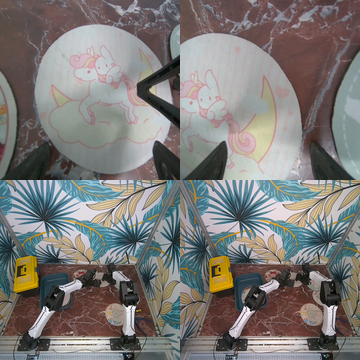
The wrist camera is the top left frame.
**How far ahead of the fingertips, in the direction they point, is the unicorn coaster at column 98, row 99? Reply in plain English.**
The approach depth from the fingertips to the unicorn coaster at column 98, row 99 is about 4.3cm.

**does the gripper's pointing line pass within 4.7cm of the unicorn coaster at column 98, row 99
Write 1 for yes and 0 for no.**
1

